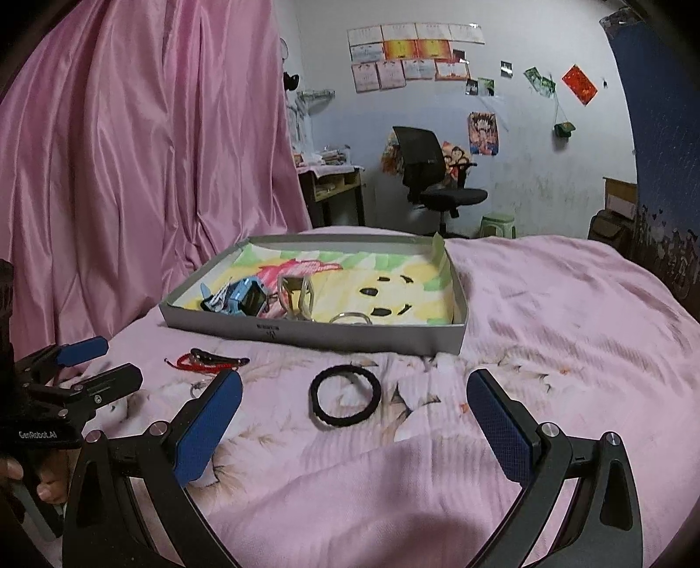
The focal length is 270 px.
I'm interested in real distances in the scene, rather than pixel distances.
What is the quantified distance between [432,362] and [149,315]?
1.240 ft

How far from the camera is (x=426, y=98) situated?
1.632m

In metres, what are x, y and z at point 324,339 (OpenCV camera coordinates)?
(-0.023, 0.039, 0.235)

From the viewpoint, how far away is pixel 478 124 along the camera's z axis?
1626 mm

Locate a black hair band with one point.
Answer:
(346, 396)

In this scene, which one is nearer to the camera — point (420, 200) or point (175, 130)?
point (175, 130)

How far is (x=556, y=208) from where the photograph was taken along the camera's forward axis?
1.713m

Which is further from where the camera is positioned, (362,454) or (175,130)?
(175,130)

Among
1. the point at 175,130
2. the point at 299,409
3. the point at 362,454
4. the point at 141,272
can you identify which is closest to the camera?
the point at 362,454

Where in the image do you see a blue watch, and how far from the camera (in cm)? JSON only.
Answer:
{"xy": [245, 299], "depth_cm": 26.4}

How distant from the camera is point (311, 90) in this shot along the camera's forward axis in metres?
1.745

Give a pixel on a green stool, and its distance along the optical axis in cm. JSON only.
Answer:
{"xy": [497, 223], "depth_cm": 173.9}

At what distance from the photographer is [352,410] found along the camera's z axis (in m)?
0.176

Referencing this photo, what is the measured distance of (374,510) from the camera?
96 mm

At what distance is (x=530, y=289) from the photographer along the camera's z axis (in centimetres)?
30.6

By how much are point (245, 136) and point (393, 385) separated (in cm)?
119.0

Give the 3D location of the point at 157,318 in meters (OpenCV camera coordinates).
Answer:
(-0.271, 0.033, 0.302)

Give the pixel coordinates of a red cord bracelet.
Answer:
[204, 363]

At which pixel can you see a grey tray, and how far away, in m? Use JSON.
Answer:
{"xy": [350, 339], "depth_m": 0.230}

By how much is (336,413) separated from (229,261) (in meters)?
0.346

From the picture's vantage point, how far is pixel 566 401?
0.465 ft
